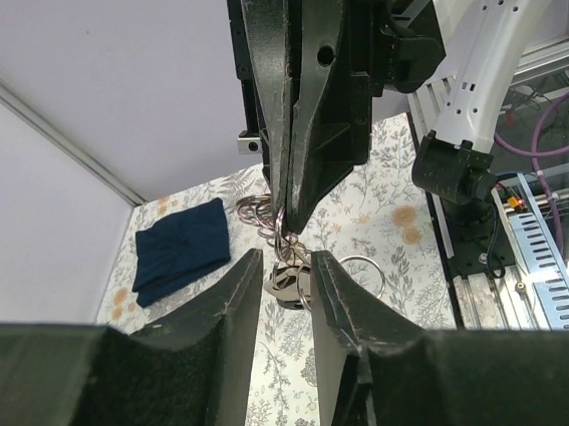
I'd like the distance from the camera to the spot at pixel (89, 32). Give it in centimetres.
It's 70.5 cm away.
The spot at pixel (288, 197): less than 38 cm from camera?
yes
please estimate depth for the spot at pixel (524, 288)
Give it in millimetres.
Roughly 468 mm from the viewpoint.
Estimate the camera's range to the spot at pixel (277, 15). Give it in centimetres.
Roughly 17.7 cm.
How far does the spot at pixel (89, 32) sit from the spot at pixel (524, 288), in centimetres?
80.7 cm or so.
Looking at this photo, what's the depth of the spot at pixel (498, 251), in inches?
It's 19.7 in away.
